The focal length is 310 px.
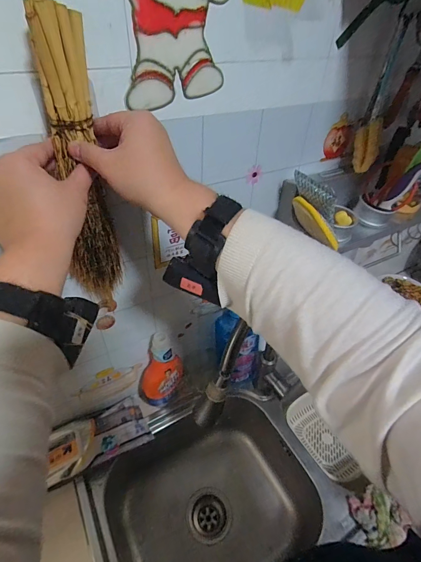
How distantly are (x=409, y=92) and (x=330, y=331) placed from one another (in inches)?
21.33

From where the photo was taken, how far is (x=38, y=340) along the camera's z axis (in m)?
0.242

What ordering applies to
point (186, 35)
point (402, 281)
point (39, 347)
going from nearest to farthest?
point (39, 347)
point (186, 35)
point (402, 281)

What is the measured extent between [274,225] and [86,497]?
63.2cm

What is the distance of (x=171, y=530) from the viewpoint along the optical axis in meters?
0.720

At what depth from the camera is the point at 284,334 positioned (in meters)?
0.272

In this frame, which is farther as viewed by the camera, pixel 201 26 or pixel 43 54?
pixel 201 26

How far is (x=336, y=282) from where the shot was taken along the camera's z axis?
251 mm

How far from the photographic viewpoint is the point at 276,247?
260mm

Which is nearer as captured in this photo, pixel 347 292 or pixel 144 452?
pixel 347 292

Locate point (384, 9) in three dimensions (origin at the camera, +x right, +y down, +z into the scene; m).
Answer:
(0.249, -0.388, 0.449)

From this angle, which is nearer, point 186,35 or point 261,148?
point 186,35

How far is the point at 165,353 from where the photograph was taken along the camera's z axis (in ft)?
2.043

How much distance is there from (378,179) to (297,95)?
0.276 metres

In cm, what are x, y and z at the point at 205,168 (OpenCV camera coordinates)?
(-0.7, -16.4, 46.0)

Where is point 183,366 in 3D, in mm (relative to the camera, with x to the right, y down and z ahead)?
(-62, 196, 725)

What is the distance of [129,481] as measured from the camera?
0.757 metres

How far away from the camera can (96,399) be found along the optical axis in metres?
0.662

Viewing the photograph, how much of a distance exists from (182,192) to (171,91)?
0.176 metres

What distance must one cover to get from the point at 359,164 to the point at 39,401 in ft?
1.955

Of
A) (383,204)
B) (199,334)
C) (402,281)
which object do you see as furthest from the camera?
(402,281)

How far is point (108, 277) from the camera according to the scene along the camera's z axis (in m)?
0.430

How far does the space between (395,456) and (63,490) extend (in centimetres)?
62.2
